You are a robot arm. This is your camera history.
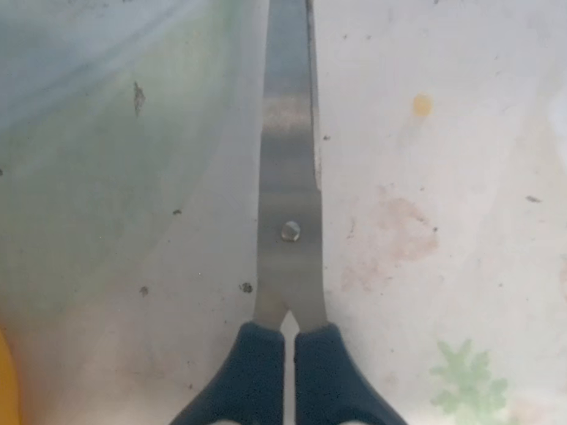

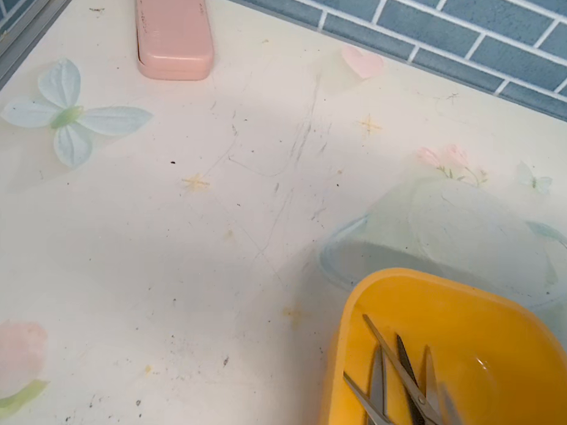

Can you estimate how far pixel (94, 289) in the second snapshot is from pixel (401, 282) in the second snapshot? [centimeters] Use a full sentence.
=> The 3D distance between pixel (401, 282) in the second snapshot and pixel (94, 289) in the second snapshot comes to 21.8 centimeters.
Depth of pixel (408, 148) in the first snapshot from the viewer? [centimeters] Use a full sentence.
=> From the lens, pixel (408, 148) in the first snapshot is about 11.9 centimeters away.
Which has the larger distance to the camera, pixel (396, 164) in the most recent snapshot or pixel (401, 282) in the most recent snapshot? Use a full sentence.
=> Depth comparison of pixel (396, 164) in the most recent snapshot and pixel (401, 282) in the most recent snapshot: the farther is pixel (396, 164) in the most recent snapshot.
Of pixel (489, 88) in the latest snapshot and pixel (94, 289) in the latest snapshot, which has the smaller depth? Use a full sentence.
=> Comparing pixel (489, 88) in the latest snapshot with pixel (94, 289) in the latest snapshot, the nearer to the camera is pixel (94, 289) in the latest snapshot.
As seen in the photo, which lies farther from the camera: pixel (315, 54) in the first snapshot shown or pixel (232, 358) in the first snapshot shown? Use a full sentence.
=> Between pixel (315, 54) in the first snapshot shown and pixel (232, 358) in the first snapshot shown, the object deeper in the scene is pixel (315, 54) in the first snapshot shown.
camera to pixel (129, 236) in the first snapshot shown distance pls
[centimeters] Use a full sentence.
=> The range from the camera to pixel (129, 236) in the first snapshot shown is 12.1 centimeters.
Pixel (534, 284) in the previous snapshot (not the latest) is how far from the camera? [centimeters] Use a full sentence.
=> The camera is separated from pixel (534, 284) in the previous snapshot (not the latest) by 11.9 centimeters.
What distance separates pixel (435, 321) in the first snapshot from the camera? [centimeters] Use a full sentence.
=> Pixel (435, 321) in the first snapshot sits 11.9 centimeters from the camera.
